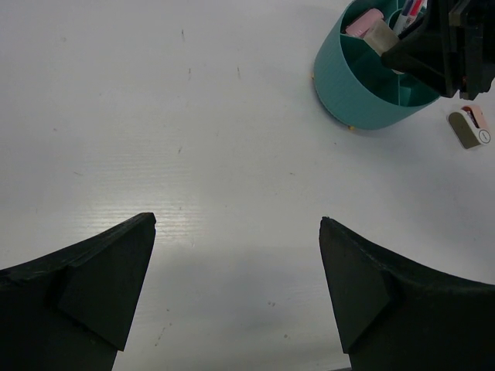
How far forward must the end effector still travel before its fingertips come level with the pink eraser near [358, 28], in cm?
30.3

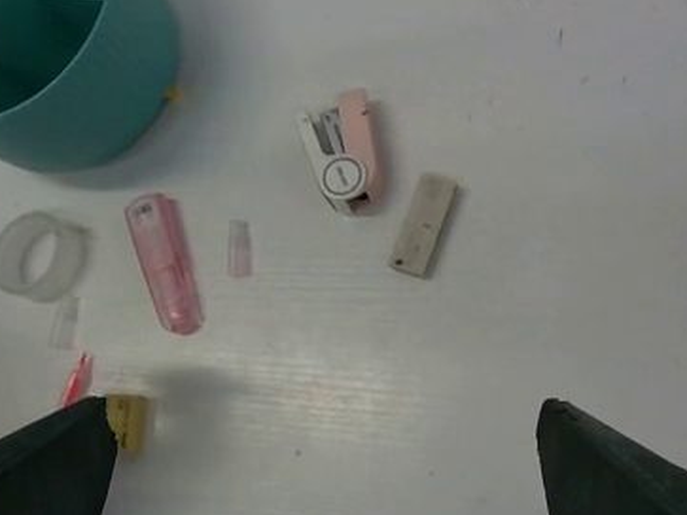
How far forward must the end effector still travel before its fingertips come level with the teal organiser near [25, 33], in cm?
27.8

